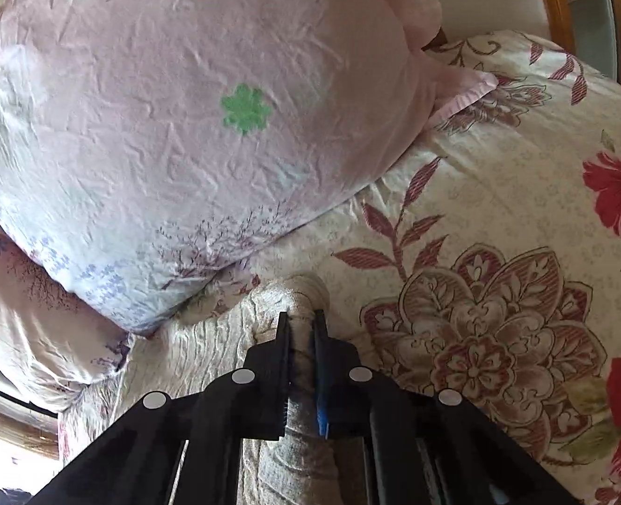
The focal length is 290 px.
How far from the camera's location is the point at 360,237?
189 millimetres

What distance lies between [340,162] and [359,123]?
2.6 centimetres

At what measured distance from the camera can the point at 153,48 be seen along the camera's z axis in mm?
86

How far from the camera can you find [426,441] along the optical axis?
0.065 meters

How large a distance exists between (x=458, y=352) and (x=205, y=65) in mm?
178

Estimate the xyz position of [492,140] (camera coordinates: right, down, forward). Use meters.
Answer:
(0.124, -0.075, 0.156)

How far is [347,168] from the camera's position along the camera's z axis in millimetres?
170

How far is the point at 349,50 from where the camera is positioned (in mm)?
115

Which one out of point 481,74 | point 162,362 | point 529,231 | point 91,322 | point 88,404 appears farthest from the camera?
point 88,404

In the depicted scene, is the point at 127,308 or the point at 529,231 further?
the point at 127,308

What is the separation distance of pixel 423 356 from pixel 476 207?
0.091 metres

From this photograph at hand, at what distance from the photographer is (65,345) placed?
0.804 feet

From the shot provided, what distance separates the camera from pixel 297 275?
20.0 centimetres

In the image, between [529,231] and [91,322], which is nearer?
[529,231]

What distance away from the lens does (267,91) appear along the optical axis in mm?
114

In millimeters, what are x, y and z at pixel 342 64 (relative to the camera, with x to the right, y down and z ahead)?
(16, -90, 117)
